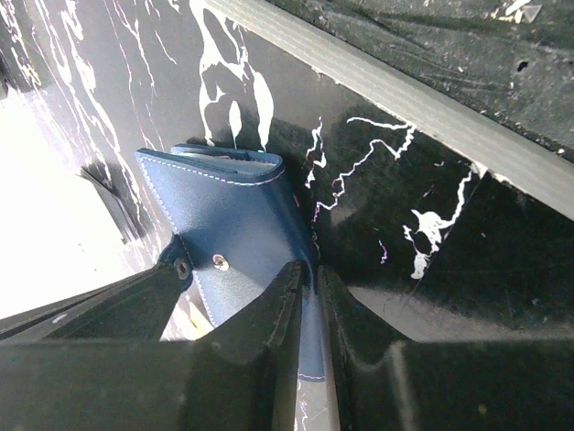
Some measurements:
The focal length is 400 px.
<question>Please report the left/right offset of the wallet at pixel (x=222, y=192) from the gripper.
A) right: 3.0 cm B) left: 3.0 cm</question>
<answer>B</answer>
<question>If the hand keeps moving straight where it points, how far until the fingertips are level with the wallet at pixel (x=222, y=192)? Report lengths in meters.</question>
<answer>0.014 m</answer>
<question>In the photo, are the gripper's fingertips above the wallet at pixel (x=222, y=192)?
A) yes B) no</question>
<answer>B</answer>
